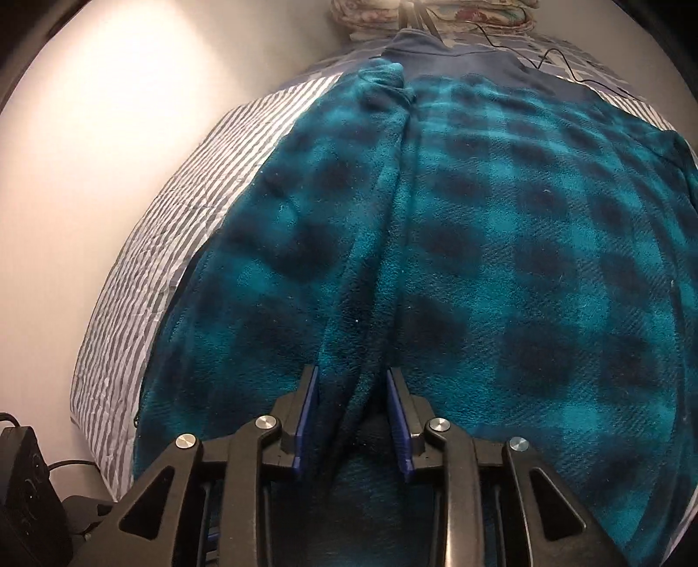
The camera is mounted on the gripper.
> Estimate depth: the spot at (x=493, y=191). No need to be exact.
About 6 in.
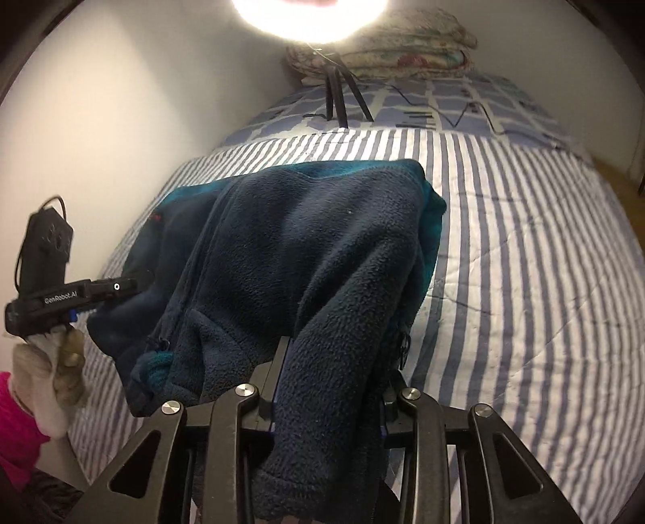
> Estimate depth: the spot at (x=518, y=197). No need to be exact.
About 9 in.
